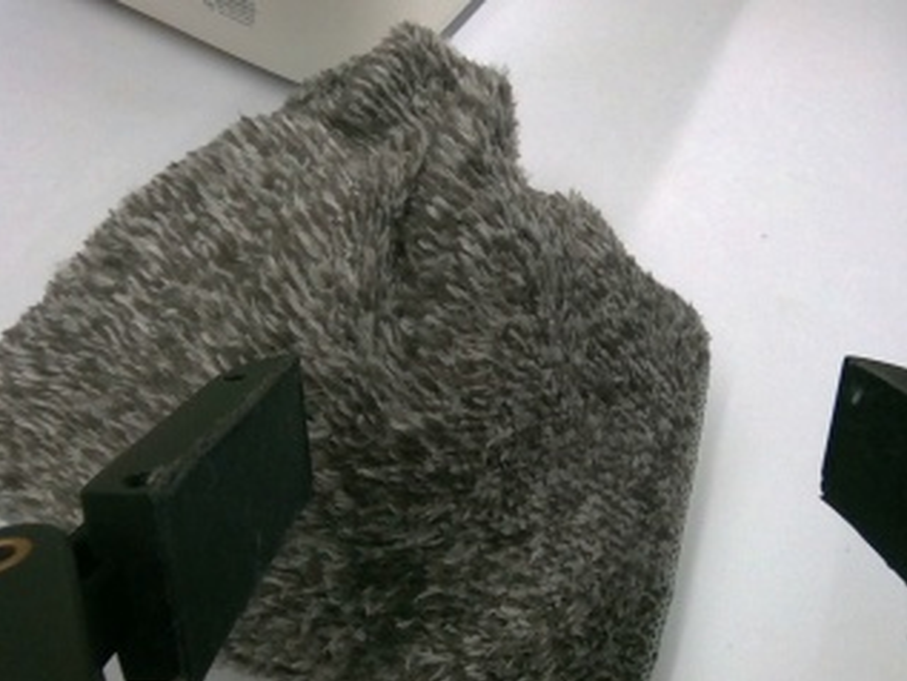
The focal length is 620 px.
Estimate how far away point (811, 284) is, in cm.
20.2
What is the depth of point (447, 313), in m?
0.110
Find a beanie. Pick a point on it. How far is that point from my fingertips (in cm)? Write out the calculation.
Where the fingertips would meet: pixel (565, 384), depth ≈ 11.4 cm
Beanie: pixel (407, 416), depth ≈ 10.6 cm
Ahead = object depth - fingertip depth = 10.6 - 11.4 = -0.8 cm
Right of the fingertips ≈ -2.7 cm
Down from the fingertips ≈ 0.5 cm
Distance = sqrt(ahead^2 + right^2 + down^2) = sqrt((-0.8)^2 + (-2.7)^2 + 0.5^2) = 2.9 cm
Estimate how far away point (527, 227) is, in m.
0.112
